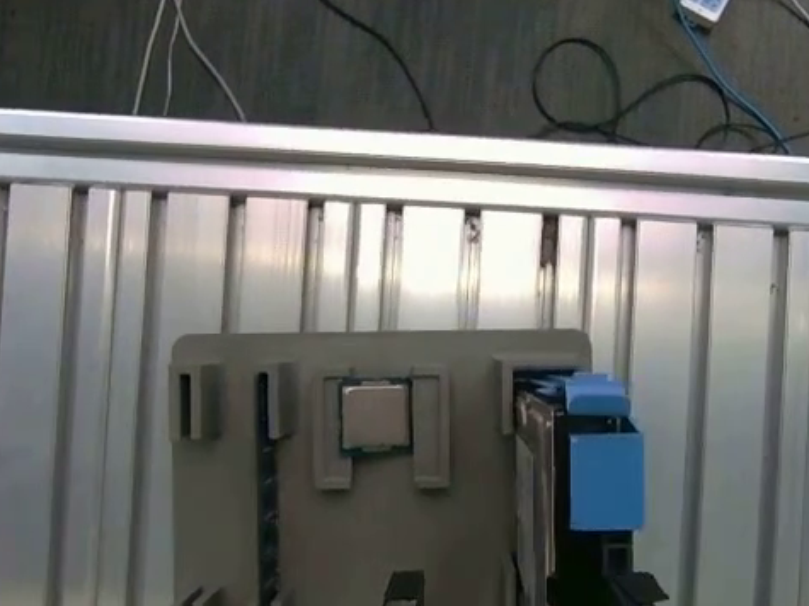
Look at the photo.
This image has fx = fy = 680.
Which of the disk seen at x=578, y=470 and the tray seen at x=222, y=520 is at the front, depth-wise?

disk

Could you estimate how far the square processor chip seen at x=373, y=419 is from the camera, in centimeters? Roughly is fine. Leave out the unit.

32

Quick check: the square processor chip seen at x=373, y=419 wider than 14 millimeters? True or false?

True.

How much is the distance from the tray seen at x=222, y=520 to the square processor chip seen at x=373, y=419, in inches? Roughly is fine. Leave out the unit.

4

